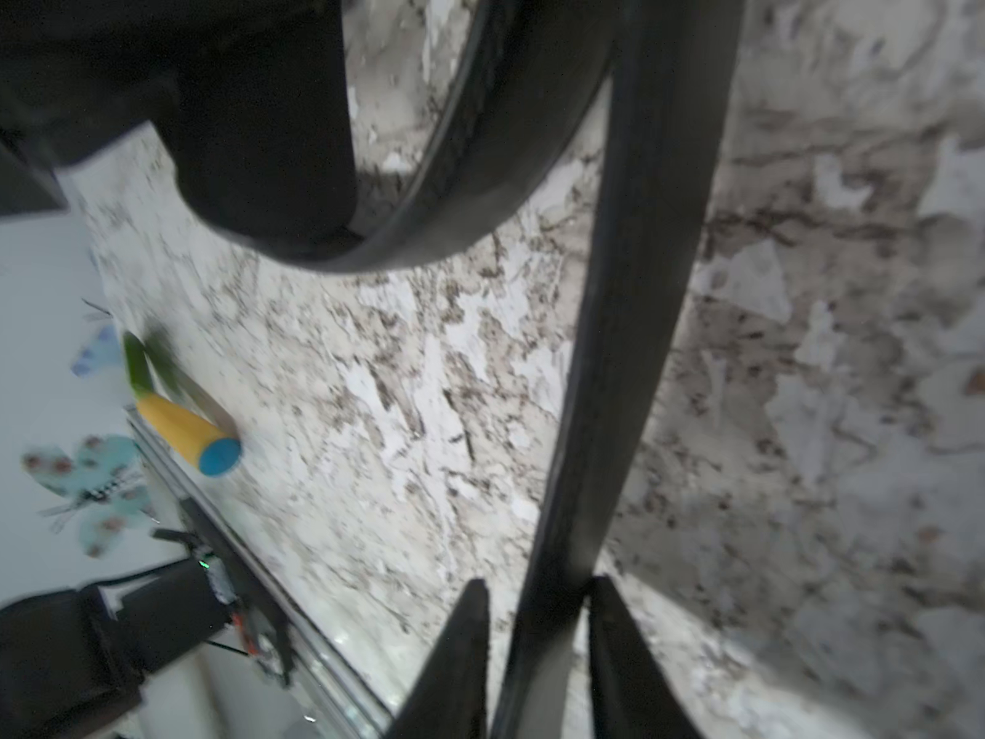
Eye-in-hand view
1. I need to center on the blue end cap. Shift left or right?
left
2. How far forward, along the gripper's axis, is the blue end cap from the tips of the jaws? (Unit: cm) Round it.
roughly 15 centimetres
